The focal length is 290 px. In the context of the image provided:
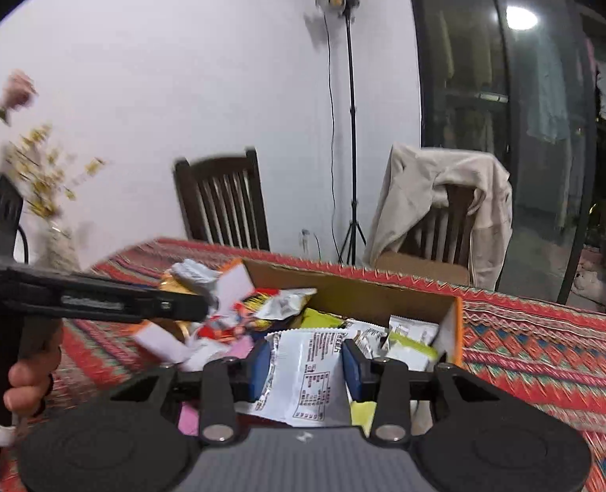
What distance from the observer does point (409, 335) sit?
33.0 centimetres

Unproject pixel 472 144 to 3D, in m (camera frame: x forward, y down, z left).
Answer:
(1.577, -0.683, -1.073)

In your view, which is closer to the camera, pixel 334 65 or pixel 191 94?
pixel 191 94

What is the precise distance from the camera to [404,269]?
1.03 m

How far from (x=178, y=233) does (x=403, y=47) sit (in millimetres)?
1599

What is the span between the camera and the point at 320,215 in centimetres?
169.3

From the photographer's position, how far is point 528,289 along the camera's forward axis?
1.60 meters

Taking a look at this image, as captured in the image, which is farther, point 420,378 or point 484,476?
point 420,378

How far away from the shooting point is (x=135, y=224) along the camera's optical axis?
2.499 ft

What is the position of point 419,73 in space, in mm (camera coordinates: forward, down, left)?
(1444, -1059, -686)

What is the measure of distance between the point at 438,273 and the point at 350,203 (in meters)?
0.87

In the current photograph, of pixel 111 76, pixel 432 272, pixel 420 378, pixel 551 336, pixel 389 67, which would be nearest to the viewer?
pixel 420 378

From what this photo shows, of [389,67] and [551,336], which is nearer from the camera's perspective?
[551,336]

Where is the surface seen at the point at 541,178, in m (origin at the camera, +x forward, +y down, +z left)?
(1.550, -0.542, -1.696)

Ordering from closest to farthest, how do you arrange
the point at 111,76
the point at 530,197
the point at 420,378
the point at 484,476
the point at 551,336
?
the point at 484,476, the point at 420,378, the point at 551,336, the point at 111,76, the point at 530,197

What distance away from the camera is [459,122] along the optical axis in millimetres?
1572

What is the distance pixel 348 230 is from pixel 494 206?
101.3 centimetres

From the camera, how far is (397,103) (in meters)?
1.51

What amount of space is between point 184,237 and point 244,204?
11.66 inches

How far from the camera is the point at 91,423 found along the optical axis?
4.4 centimetres

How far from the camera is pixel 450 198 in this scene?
3.296 ft

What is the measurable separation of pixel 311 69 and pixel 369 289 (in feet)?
4.91

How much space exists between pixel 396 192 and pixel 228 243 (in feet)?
2.19
